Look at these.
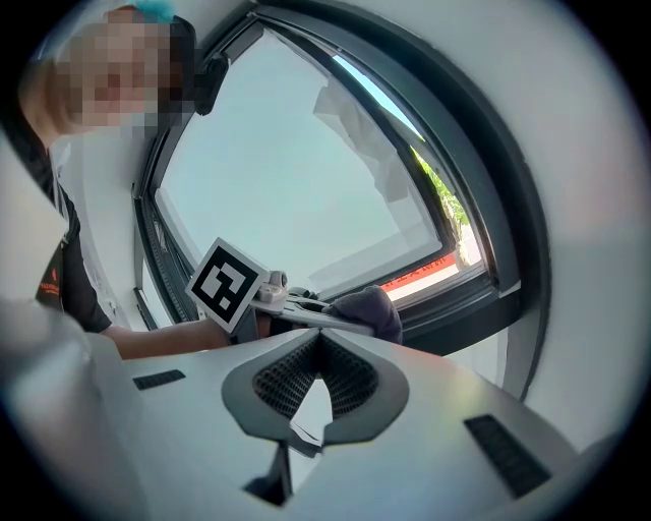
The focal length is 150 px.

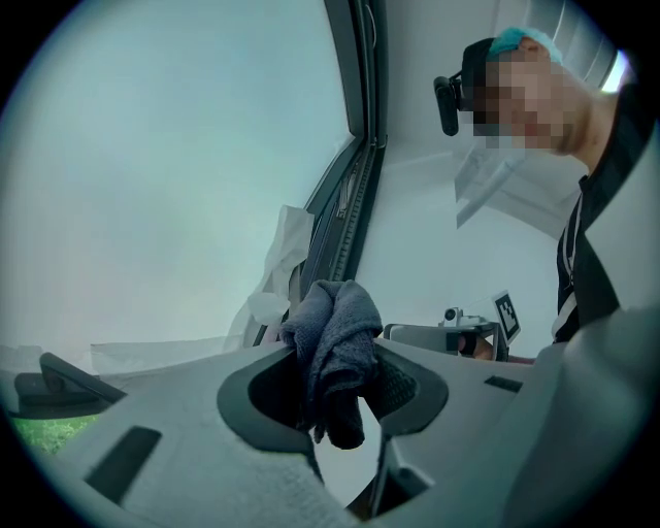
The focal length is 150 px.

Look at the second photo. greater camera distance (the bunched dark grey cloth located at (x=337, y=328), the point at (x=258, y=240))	the point at (x=258, y=240)
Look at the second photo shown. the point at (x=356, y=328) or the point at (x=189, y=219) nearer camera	the point at (x=356, y=328)
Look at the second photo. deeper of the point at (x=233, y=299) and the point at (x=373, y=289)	the point at (x=373, y=289)
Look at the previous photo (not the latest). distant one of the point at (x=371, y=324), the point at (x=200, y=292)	the point at (x=371, y=324)
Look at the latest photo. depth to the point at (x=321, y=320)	3 inches
